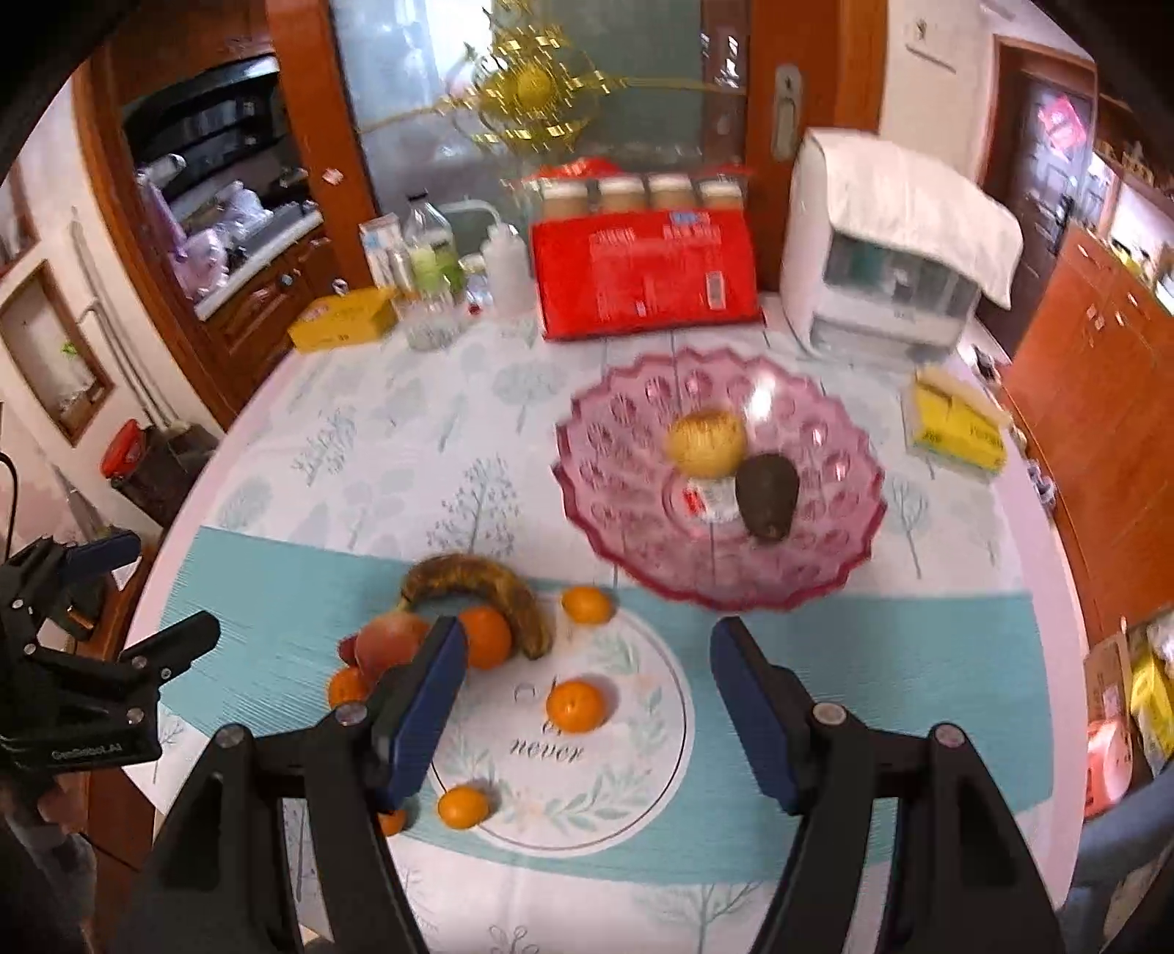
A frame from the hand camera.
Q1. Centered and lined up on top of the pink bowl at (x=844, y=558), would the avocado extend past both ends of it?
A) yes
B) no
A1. B

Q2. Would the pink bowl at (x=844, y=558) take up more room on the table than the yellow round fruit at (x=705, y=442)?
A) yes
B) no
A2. A

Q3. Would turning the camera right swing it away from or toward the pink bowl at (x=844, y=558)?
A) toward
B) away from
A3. A

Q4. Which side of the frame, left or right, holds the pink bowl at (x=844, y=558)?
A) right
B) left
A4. A

